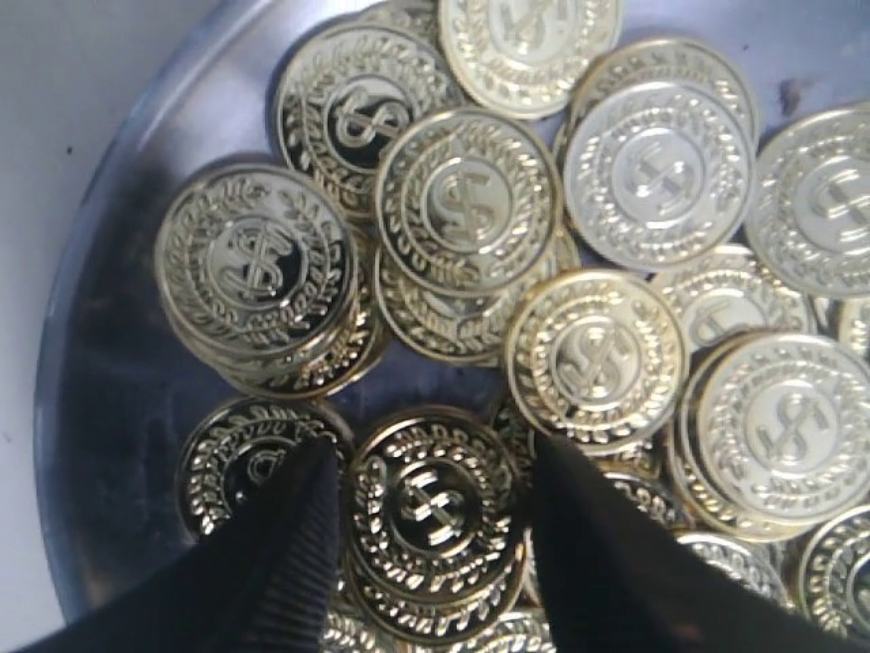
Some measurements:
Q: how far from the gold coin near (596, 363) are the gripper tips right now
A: Measured at the fingertips, my distance to the gold coin near (596, 363) is 36 mm.
